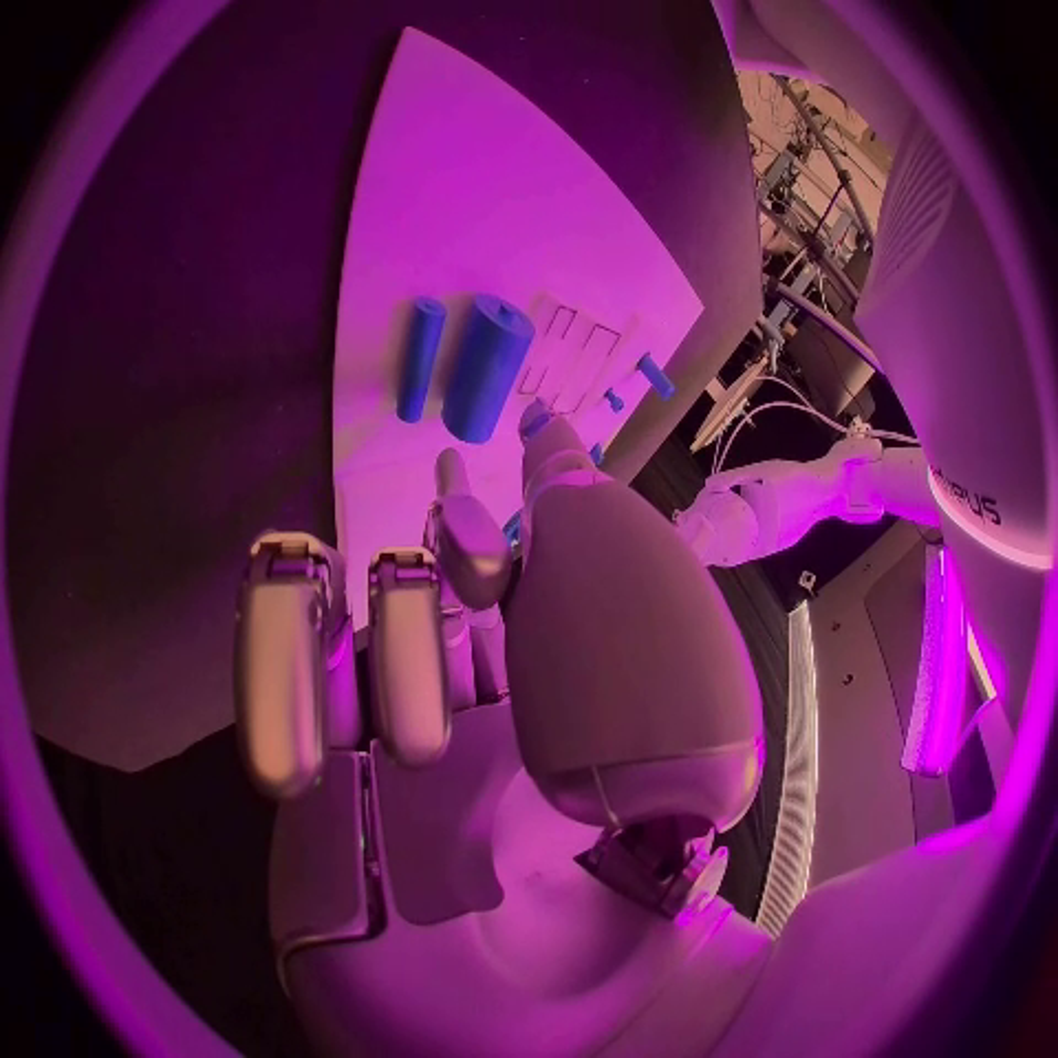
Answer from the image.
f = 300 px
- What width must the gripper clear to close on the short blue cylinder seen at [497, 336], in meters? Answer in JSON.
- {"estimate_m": 0.030}
